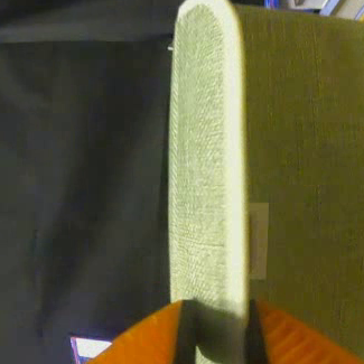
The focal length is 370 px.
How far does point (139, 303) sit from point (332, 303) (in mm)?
991

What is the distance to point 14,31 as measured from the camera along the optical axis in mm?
1175

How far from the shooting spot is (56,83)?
117.4cm

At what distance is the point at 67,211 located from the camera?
1123 millimetres

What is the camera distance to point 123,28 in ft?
3.59

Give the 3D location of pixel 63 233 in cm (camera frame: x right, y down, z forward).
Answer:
(-37.8, 19.0, 111.7)

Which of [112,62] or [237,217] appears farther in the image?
[112,62]

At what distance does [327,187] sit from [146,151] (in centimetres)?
95.5

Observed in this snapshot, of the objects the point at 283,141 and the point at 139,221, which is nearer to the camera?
the point at 283,141

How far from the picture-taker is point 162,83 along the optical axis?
1092 millimetres

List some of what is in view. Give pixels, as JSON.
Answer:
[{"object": "green woven-fabric storage box lid", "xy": [204, 186]}]

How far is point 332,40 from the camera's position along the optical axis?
162 millimetres

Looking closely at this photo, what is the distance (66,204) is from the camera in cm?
112.6

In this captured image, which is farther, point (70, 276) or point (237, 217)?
point (70, 276)

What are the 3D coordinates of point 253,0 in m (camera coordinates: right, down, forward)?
(0.195, -0.596, 0.921)

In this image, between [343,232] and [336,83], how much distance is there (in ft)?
0.27

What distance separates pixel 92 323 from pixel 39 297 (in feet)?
0.66

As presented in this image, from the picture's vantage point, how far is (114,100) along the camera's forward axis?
112.5 cm
